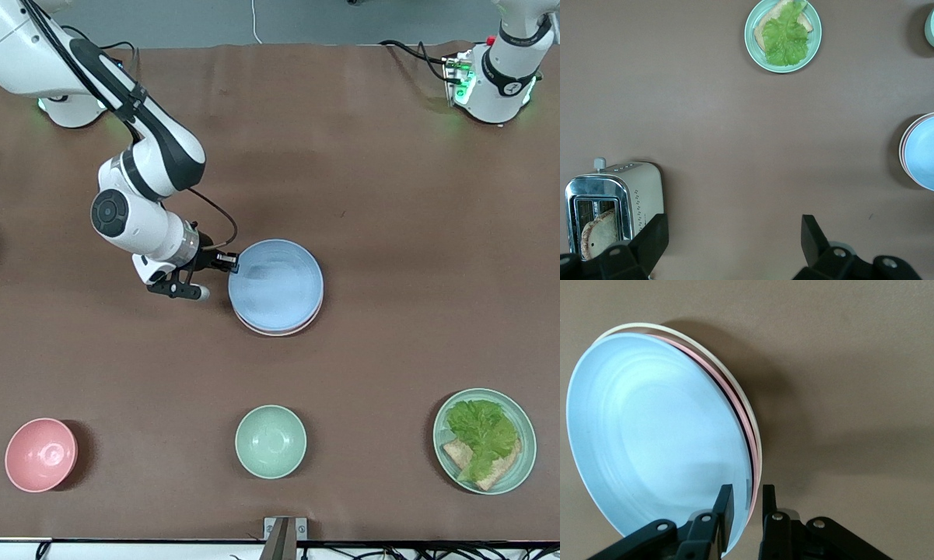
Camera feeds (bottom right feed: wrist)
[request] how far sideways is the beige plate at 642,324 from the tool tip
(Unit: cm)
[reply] 9.0 centimeters to the left
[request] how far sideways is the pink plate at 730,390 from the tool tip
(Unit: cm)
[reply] 1.2 centimeters to the left
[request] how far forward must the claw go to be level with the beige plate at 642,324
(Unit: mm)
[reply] 57 millimeters
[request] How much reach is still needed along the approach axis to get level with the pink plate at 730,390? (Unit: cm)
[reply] 1.2 centimeters
